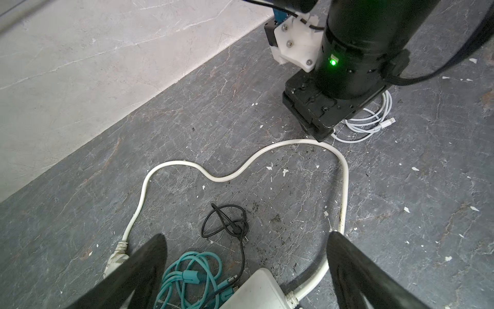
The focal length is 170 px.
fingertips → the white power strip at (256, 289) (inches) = 5
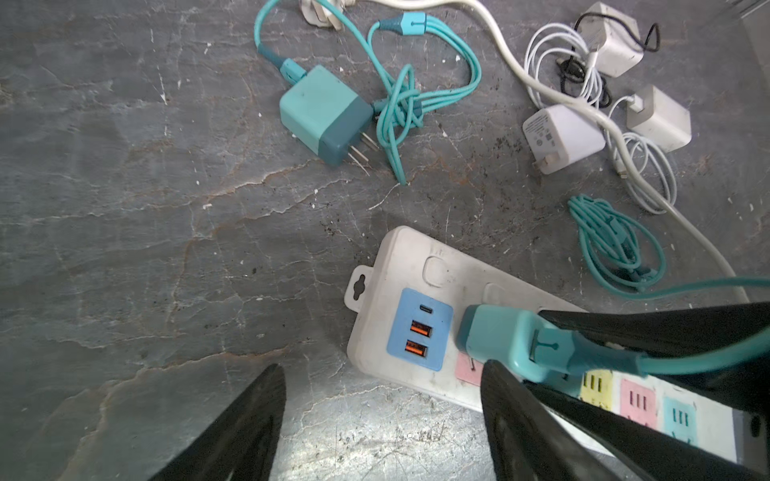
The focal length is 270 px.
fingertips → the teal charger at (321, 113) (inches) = 6
